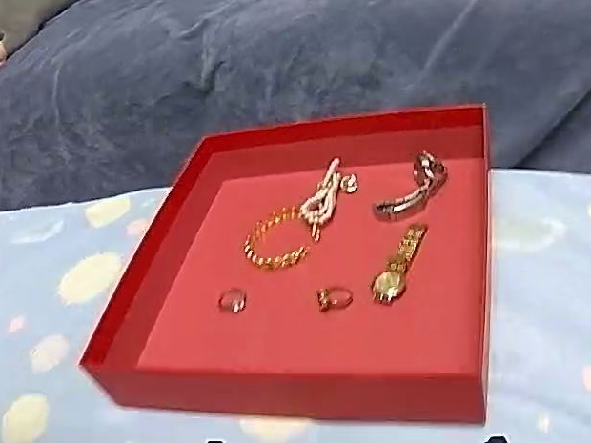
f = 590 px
Input: Not the length, the width: how wide is the red box at [164, 347] in metres? Roughly is fine. Leave out the unit.
Output: 0.25
Input: What depth does the camera see the red box at [164, 347] at in metres? Roughly is fine. Leave out the unit.
Output: 0.39
Input: Where along the depth axis is the watch at [387, 287], counting from the camera in metres? Roughly is fine. Leave out the unit.
Output: 0.38
